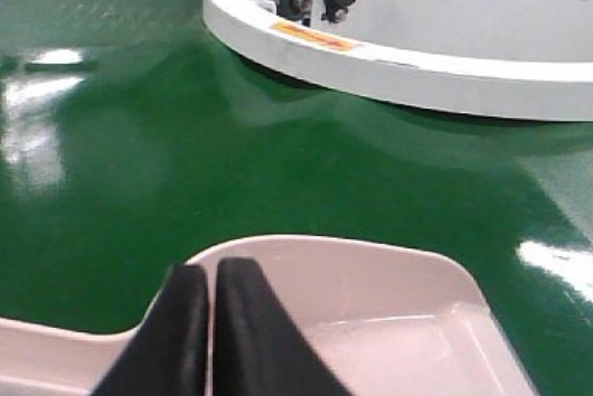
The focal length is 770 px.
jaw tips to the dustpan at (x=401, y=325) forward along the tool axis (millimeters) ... 195
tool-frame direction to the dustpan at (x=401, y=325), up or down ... down
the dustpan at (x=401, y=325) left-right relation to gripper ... right
